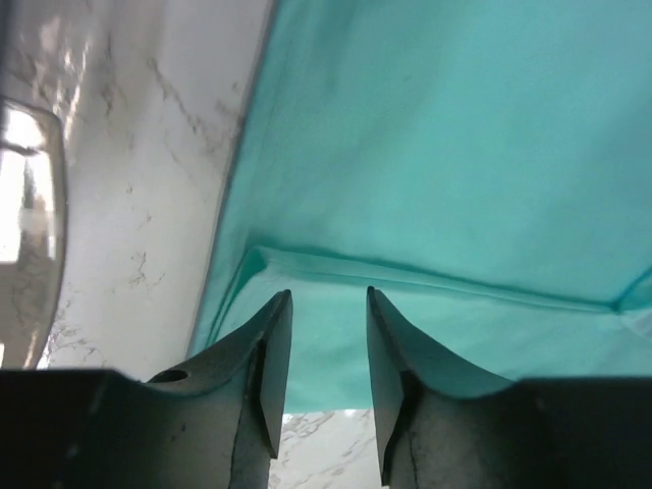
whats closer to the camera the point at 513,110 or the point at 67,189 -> I'd say the point at 67,189.
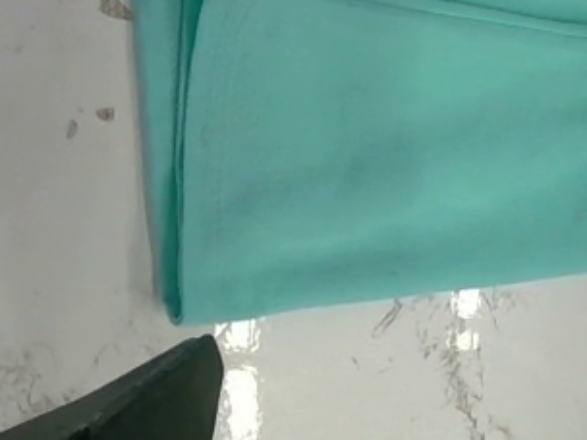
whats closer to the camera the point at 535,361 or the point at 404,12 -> I'd say the point at 404,12.
